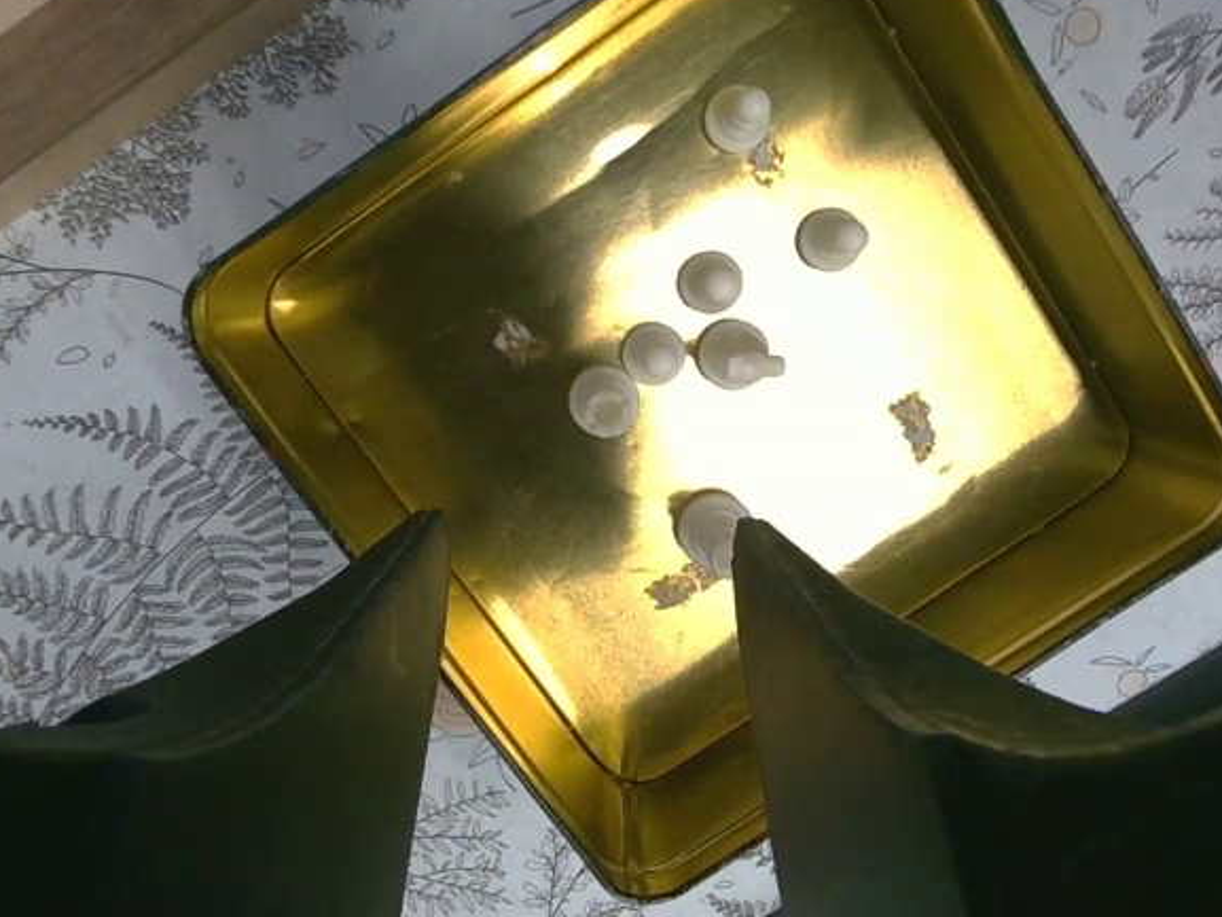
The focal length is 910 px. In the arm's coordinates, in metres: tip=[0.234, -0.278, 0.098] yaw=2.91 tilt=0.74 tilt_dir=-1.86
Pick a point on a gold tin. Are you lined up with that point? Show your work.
Gold tin: pixel (236, 303)
Where the gripper would land if it went straight down: (583, 445)
Offset right in the image ≈ -0.079 m
Offset up in the image ≈ 0.037 m
Image right, in the arm's axes = (cos(yaw), sin(yaw)) = (cos(2.91), sin(2.91)) = (-0.973, 0.230)
Image up, in the arm's axes = (-sin(yaw), cos(yaw)) = (-0.230, -0.973)
Move = offset right × image right + offset up × image up = -0.079 × (-0.973, 0.230) + 0.037 × (-0.230, -0.973) = (0.068, -0.054) m
Goal = tip + move = (0.234, -0.278) + (0.068, -0.054) = (0.302, -0.332) m
Length of the move = √(0.068² + (-0.054)²) = 0.087 m
Lined up (within 0.02 m)? 0.087 ≥ 0.02, so no
